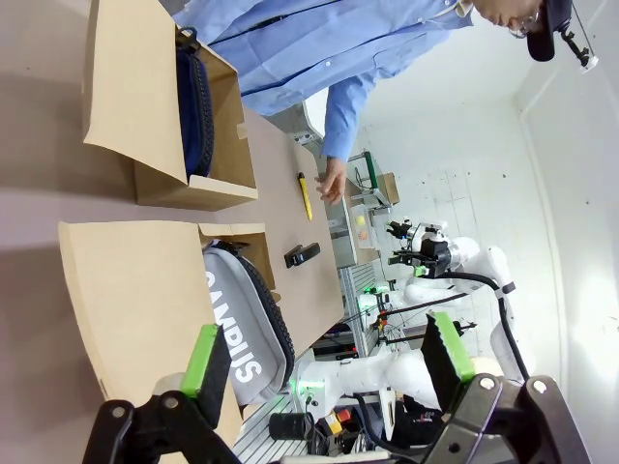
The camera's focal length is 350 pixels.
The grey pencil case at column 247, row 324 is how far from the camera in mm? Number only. 394
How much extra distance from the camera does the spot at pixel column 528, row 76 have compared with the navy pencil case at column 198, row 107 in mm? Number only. 3020
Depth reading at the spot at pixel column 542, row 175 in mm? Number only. 3790
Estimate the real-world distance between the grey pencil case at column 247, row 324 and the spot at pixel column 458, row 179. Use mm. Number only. 4379
